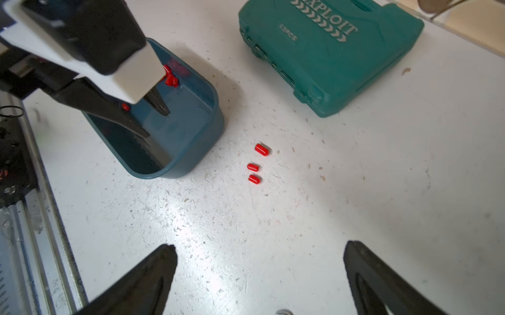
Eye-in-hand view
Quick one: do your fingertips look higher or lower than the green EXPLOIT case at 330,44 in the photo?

lower

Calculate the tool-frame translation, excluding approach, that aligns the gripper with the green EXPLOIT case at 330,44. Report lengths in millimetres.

right: 107, then up: 108

